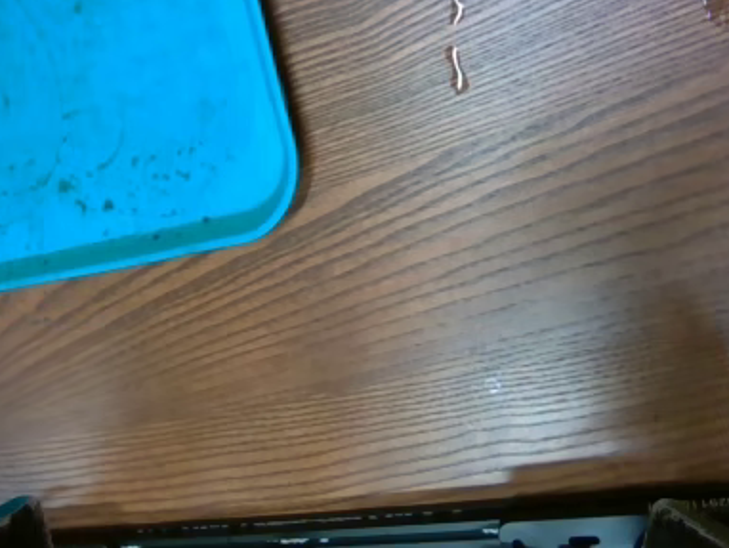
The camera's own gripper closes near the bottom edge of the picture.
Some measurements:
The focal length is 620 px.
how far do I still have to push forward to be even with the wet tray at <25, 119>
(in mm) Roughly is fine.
320 mm.
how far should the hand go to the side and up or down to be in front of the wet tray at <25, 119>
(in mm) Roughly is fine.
199 mm to the left and 18 mm up.
